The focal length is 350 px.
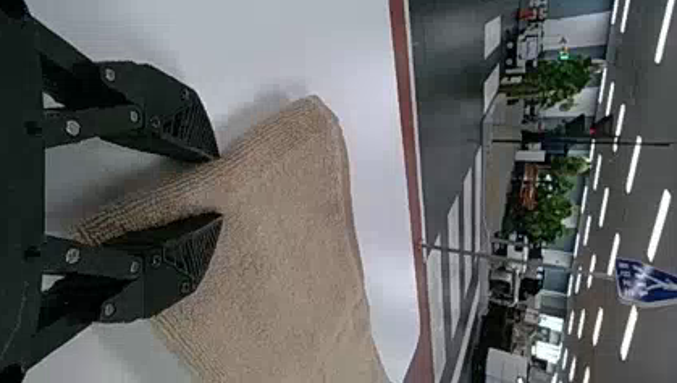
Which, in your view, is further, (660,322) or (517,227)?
(517,227)

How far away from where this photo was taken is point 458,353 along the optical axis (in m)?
5.685

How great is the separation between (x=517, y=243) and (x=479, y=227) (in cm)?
109.7

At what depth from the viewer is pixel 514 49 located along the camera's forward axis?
8.301 m

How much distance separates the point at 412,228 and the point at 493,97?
16.175 feet

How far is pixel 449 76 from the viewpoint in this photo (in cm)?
405.0

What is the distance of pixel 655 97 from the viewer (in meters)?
6.361

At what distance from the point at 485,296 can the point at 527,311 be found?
2125mm

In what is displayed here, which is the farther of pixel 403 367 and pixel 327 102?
pixel 403 367

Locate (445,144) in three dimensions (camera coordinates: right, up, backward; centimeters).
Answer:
(125.5, 55.1, -411.3)

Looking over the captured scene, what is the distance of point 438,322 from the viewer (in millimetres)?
4422

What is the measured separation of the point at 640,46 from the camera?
25.123 ft

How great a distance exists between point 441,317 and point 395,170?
4579 millimetres

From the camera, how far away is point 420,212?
3468 mm

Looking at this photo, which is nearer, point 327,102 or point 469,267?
point 327,102

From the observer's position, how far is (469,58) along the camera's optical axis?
4.865 m

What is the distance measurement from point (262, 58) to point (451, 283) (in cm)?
512.8

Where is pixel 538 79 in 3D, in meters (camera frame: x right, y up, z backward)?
(4.499, 2.505, -7.796)

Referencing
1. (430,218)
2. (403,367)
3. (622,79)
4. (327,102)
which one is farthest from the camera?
(622,79)

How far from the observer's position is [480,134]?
6109mm

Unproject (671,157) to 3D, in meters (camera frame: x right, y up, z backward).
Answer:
(5.072, 0.517, -5.290)

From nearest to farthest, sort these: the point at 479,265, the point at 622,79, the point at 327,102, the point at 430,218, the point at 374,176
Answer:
the point at 327,102
the point at 374,176
the point at 430,218
the point at 479,265
the point at 622,79

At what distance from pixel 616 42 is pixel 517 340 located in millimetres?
8907
